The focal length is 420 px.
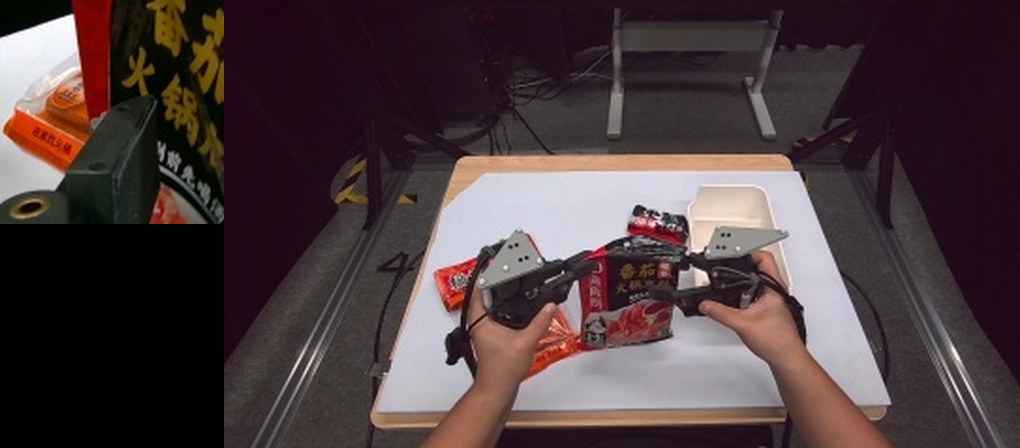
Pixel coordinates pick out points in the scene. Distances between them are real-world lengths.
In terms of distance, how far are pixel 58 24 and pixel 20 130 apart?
17.2 cm

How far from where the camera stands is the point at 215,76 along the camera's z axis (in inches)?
3.99

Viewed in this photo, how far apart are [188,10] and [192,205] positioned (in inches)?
2.29

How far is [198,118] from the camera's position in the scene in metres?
0.113

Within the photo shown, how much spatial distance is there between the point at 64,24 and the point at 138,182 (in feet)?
1.433

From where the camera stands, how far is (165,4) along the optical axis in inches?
4.50

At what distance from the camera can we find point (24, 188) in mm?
339

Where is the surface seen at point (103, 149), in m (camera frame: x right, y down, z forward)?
(-0.001, 0.007, 0.078)

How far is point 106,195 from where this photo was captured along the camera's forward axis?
0.071 m

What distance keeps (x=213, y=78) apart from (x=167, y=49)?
21mm

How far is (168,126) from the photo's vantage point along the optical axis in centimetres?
12.7

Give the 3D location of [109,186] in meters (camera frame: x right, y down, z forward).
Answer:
(0.000, 0.012, 0.070)

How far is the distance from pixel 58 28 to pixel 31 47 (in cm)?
3.8

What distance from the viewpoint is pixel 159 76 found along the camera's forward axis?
0.126 meters

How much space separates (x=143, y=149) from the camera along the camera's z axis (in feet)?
0.275

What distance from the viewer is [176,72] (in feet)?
0.385

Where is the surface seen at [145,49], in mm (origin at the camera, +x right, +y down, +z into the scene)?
(11, -19, 130)
